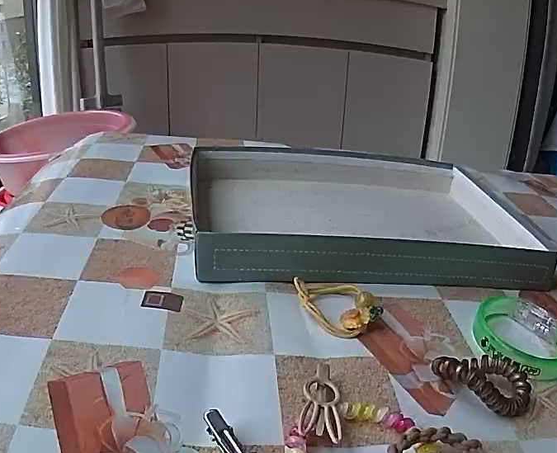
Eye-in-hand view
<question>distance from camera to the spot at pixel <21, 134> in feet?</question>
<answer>Maybe 4 feet.</answer>
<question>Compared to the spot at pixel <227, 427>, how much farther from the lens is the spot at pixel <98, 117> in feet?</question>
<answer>It's 4 feet deeper.</answer>
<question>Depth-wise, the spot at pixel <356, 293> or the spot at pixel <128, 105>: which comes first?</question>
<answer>The spot at pixel <356, 293> is nearer.</answer>
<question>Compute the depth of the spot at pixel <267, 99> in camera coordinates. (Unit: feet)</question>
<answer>It's 5 feet away.</answer>
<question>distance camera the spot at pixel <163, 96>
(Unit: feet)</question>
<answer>Looks like 5 feet.</answer>
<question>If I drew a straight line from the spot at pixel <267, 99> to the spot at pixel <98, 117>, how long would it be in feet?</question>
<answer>About 2 feet.</answer>
